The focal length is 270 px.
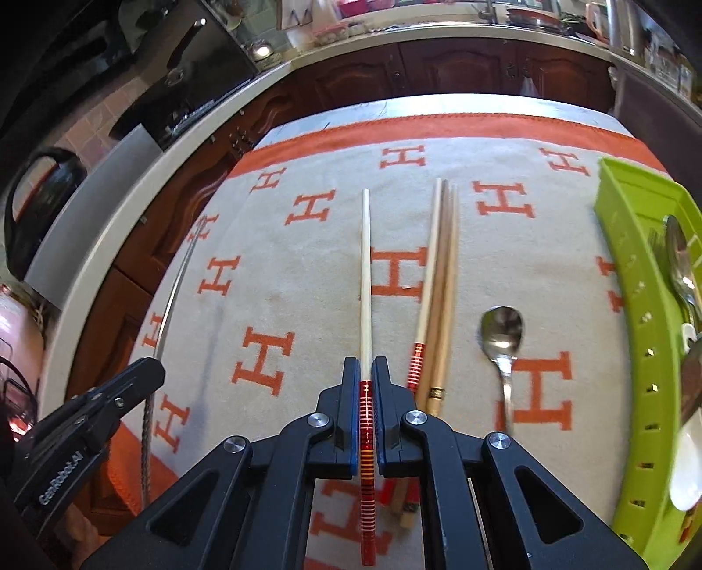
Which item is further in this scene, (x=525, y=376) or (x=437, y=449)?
(x=525, y=376)

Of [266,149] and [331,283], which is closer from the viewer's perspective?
[331,283]

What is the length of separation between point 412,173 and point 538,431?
8.97 inches

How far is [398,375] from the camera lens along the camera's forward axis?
5.72 inches

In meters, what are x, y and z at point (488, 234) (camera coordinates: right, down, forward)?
(0.089, -0.048, 0.173)

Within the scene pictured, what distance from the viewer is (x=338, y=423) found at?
0.256 ft

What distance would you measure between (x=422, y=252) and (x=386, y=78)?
0.817 metres

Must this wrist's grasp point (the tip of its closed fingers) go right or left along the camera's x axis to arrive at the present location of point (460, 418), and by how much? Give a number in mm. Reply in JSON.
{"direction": "right", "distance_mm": 49}

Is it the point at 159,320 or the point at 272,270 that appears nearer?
the point at 272,270

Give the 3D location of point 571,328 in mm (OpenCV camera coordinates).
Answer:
(124, 16, 124)

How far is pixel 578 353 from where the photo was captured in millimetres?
117

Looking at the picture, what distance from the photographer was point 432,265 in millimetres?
170

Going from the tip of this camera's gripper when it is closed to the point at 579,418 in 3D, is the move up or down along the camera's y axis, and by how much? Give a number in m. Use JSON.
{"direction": "down", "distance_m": 0.026}

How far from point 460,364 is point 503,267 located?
0.071 meters

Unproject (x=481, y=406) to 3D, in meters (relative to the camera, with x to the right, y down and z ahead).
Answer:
(0.062, 0.055, 0.123)

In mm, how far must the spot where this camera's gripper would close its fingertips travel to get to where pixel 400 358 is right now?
29

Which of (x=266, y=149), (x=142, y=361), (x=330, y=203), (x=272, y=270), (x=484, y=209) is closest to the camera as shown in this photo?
(x=142, y=361)

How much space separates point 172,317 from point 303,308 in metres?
0.169

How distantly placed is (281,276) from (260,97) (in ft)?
2.160

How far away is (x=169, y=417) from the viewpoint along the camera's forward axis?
17.5cm

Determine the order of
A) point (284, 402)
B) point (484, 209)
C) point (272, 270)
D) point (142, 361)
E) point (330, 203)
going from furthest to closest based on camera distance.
1. point (330, 203)
2. point (272, 270)
3. point (484, 209)
4. point (284, 402)
5. point (142, 361)

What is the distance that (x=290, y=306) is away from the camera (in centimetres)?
19.2

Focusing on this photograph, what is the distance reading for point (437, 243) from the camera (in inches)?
7.01

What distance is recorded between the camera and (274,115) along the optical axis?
611mm

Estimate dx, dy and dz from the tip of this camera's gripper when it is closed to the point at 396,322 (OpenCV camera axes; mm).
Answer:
(19, -24, 33)

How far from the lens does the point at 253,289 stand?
0.213 metres

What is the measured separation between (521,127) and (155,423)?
503mm
